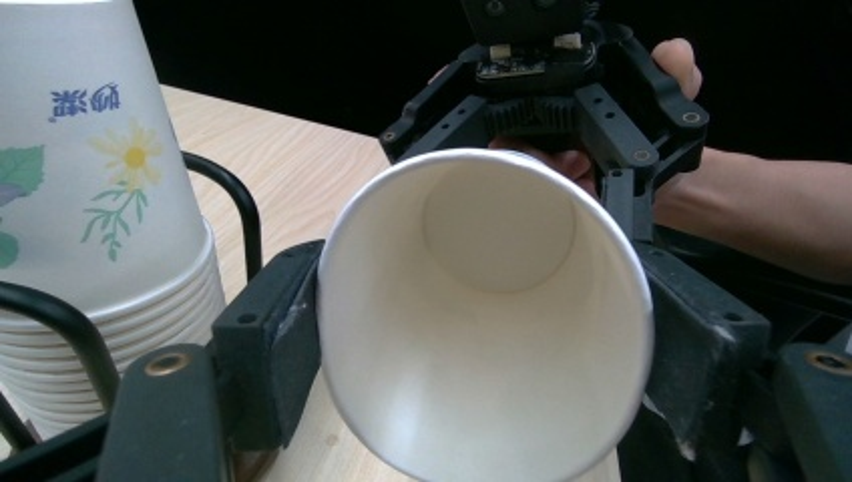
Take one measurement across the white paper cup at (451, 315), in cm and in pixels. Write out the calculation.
True span ≈ 6.2 cm
Edges: (318, 315), (650, 315)
Span in the image = 650 - 318 = 332 px
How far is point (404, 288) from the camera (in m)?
0.12
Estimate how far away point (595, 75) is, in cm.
17.4
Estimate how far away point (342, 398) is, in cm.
8.7
